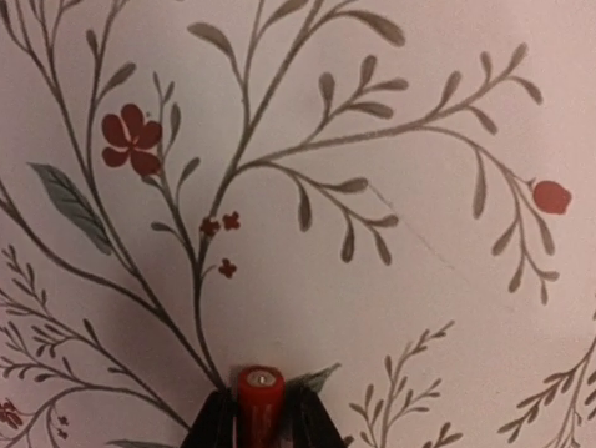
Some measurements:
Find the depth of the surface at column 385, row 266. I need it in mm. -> 88 mm
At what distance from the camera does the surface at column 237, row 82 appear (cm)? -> 8.0 cm
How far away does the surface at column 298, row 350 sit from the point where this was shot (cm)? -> 9.4 cm
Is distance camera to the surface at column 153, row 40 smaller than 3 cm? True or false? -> False
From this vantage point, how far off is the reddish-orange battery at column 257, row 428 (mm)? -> 95 mm
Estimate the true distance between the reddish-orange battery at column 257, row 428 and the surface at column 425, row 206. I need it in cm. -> 6.4 cm
